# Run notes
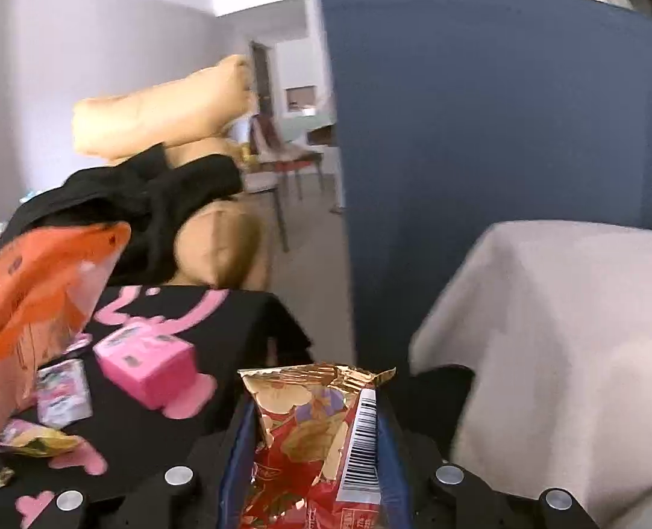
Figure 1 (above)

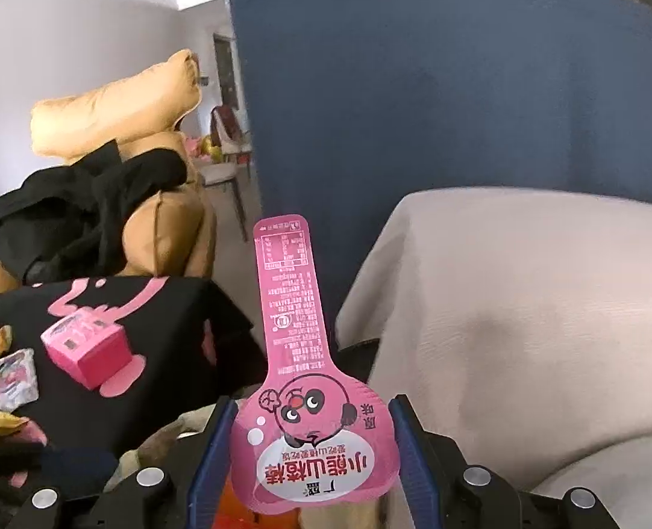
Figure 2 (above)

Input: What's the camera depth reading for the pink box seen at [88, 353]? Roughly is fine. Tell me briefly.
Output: Close to 33 cm.
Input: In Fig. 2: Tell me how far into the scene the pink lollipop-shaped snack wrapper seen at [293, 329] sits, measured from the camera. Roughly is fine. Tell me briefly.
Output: Close to 12 cm.
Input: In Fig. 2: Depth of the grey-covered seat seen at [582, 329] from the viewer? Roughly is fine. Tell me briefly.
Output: It's about 15 cm away.
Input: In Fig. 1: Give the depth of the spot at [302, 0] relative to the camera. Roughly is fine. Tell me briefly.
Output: Roughly 369 cm.
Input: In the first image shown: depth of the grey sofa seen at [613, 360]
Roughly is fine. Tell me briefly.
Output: Somewhere near 14 cm.
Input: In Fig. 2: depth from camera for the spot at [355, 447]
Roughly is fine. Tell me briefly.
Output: Looks like 10 cm.
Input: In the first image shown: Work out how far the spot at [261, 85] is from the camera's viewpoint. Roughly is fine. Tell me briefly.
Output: I'd say 520 cm.
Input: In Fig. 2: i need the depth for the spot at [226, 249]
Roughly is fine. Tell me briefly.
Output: I'd estimate 226 cm.
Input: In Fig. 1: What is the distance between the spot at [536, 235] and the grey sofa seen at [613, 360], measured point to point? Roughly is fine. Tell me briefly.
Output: Approximately 17 cm.
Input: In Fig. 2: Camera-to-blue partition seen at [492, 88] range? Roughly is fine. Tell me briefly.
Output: Roughly 33 cm from the viewpoint.
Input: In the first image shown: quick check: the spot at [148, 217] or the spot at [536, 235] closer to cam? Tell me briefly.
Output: The closer one is the spot at [536, 235].
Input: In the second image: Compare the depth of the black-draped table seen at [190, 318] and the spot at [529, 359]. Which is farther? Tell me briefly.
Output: Probably the black-draped table seen at [190, 318].
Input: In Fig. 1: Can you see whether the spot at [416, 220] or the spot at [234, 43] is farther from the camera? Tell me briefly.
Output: The spot at [234, 43] is deeper.
